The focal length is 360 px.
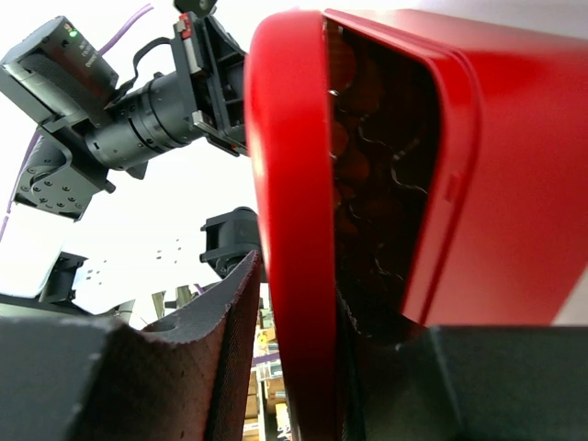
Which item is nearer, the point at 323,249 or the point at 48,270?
the point at 323,249

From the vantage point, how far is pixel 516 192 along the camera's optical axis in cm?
9.1

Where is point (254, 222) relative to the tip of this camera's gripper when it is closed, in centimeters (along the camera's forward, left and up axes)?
(31.8, 5.1, 1.4)

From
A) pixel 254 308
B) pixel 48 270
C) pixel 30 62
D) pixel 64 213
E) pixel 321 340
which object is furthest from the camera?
pixel 48 270

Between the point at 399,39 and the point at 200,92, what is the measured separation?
0.21 metres

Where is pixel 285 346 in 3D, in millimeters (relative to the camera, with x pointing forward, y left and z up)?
(87, 2, -31)

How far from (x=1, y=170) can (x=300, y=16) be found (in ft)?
2.56

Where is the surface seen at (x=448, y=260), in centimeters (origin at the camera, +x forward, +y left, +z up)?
(10.0, -4.3, -1.1)

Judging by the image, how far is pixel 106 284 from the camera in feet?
1.55

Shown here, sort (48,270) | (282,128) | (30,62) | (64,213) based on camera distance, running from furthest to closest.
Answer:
(48,270) > (64,213) > (30,62) > (282,128)

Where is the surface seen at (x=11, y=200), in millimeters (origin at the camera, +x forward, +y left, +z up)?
(341, 272, 19)

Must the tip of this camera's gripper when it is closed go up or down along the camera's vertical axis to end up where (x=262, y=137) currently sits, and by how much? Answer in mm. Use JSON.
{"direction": "up", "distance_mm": 33}

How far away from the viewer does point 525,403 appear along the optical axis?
0.03 m

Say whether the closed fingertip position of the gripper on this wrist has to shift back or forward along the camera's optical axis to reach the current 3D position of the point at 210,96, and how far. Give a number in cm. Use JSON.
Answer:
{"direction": "forward", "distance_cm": 12.4}

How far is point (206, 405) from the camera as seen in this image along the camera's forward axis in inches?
2.67

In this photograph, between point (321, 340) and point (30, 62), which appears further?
point (30, 62)

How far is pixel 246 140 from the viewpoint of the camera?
276 millimetres

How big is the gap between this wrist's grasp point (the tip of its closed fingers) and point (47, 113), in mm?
250

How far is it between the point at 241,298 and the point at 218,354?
3.0cm

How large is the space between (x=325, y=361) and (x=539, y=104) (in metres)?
0.08

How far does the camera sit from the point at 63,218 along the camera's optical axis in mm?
350

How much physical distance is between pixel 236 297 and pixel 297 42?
66 mm

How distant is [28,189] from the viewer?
0.32m

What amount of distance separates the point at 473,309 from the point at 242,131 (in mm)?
207

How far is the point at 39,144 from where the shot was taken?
1.042 feet

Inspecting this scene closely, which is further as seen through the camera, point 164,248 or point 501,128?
point 164,248

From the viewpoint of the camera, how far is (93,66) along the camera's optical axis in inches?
10.50
